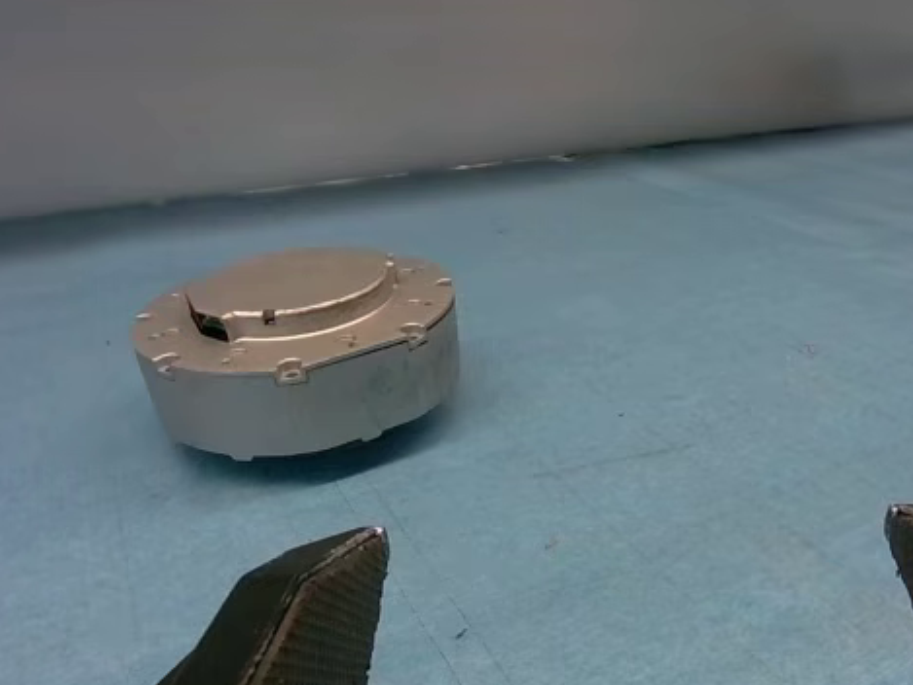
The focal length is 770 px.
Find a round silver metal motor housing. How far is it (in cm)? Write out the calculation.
Location: (298, 351)
Opposite edges: (147, 381), (454, 320)
Apparent size = sqrt((454 - 147)**2 + (381 - 320)**2) = 313 px
Real size ~ 8.9 cm
Depth = focal length * real size / apparent size = 770 * 8.9 / 313 = 21.9 cm
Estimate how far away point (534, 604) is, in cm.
18.3
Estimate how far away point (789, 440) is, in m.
0.24
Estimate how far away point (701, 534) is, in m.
0.20
